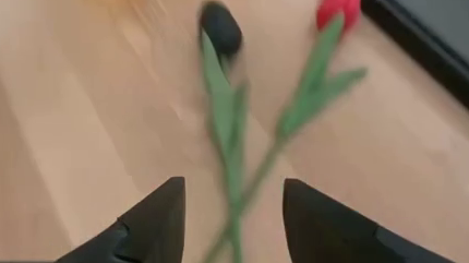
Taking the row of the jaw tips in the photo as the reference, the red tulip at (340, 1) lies above it.
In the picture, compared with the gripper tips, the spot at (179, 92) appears higher.
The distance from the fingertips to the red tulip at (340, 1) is 230 mm.
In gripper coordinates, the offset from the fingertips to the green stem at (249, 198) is 17 mm right, 60 mm down and 92 mm forward.
